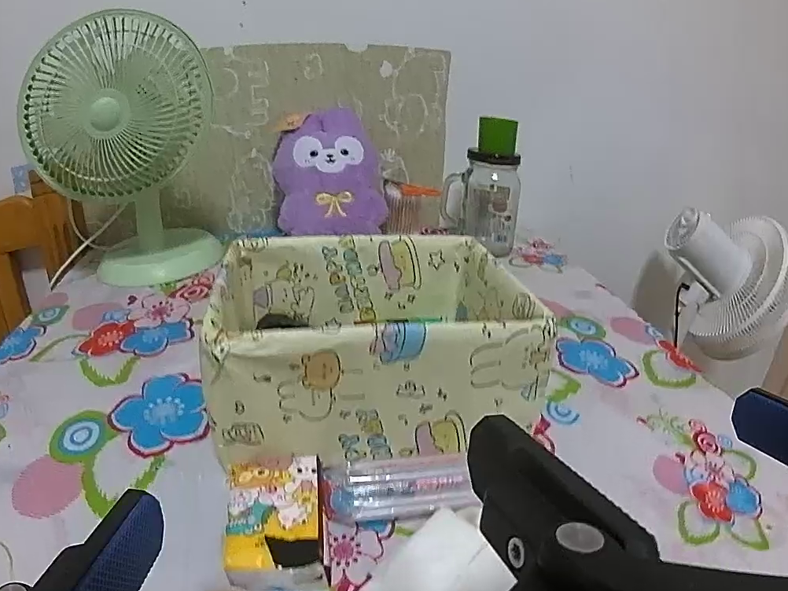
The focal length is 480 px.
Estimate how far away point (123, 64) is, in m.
0.37
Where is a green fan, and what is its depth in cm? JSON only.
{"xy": [116, 93], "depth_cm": 37.7}
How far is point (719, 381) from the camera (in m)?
1.04
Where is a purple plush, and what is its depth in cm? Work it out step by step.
Location: (325, 167)
Opposite edges: (275, 178), (378, 168)
Span in the image = sqrt((378 - 275)^2 + (178 - 168)^2) = 103 px
Real span ≈ 13.4 cm
Distance = focal length * real span / span in the image = 480 * 13.4 / 103 = 62.4 cm
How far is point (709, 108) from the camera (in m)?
0.67
